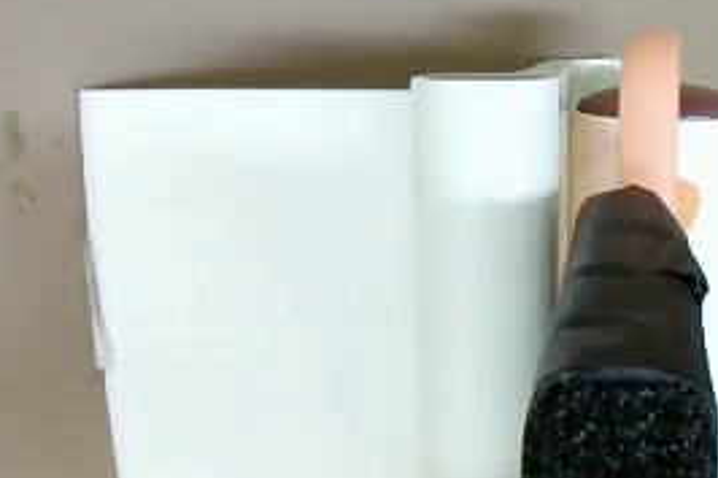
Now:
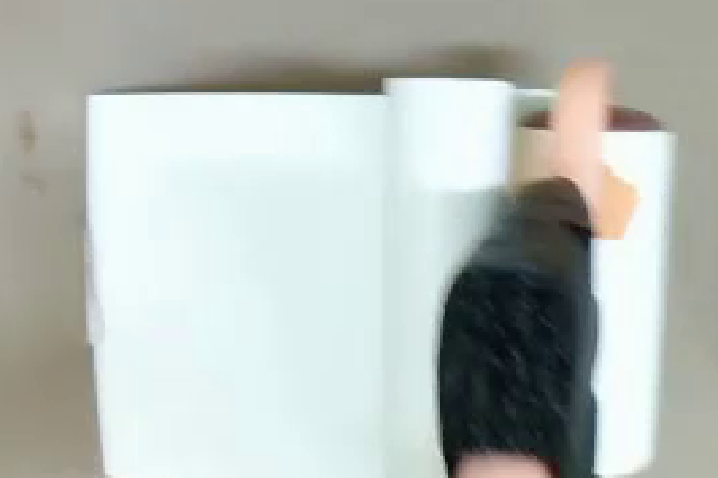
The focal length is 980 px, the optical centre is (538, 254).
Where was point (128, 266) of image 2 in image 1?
[133, 281]
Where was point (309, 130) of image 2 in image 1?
[327, 128]
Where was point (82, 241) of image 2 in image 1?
[82, 253]
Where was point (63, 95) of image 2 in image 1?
[47, 89]
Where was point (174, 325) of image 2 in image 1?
[185, 348]
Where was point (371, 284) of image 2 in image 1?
[404, 308]
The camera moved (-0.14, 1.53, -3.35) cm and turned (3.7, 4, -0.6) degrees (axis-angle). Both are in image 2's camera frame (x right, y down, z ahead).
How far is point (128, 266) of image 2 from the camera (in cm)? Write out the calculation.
Match in image 1: (133, 281)
Lens distortion: too large to triangulate
Depth: about 23.3 cm
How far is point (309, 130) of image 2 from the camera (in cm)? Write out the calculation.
Match in image 1: (327, 128)
Lens distortion: small
Corrected for the turn = (327, 128) rotated by (-3.7, -4, 0.6) degrees = (257, 188)
Parallax in y = 188 - 130 = 58 px
Pixels from centre = 188 - 254 = -66 px
Depth = (focal length * move down - pixels from centre * move ahead) / parallax = (980 * 1.53 - (-66) * (-3.35)) / 58 = (1499.4 - 221.1) / 58 = 1278.3 / 58 = 22.0 cm
